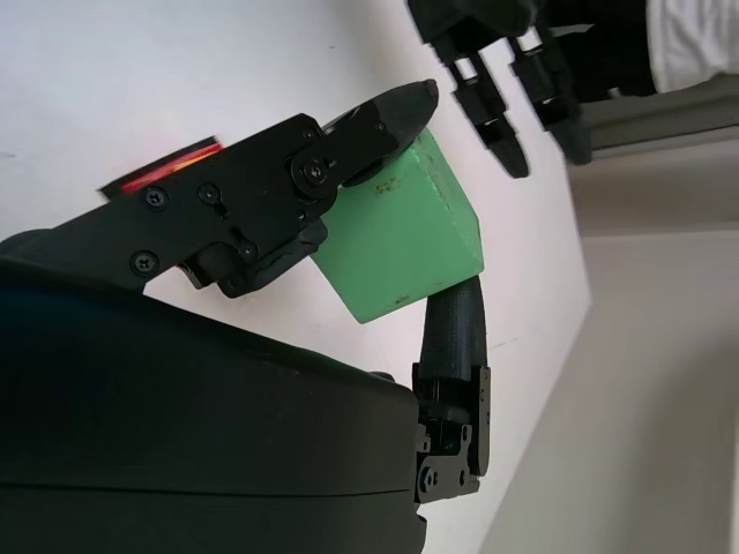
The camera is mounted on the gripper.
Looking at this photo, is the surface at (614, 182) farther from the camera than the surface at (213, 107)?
yes
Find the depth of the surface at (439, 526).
53.2 cm
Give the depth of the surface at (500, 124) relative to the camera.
33.5 cm
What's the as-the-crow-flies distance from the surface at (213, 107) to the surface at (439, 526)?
50.2 cm
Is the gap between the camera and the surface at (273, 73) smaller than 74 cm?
yes
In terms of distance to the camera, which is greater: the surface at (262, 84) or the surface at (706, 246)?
the surface at (706, 246)
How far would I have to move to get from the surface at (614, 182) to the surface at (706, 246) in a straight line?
52.0 cm
